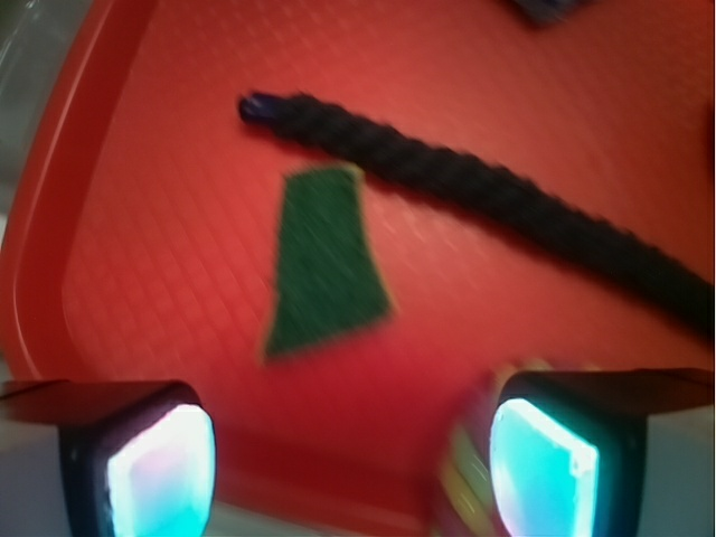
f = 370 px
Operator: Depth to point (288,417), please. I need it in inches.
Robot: Looking through the camera, point (288,417) is about 5in away.
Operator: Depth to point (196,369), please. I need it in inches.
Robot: Looking through the camera, point (196,369) is about 5in away.
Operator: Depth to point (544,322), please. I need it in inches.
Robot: Looking through the camera, point (544,322) is about 5in away.
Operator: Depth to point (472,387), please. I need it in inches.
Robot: Looking through the camera, point (472,387) is about 5in away.
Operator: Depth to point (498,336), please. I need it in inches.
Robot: Looking through the camera, point (498,336) is about 5in away.
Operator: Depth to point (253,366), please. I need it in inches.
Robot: Looking through the camera, point (253,366) is about 5in away.
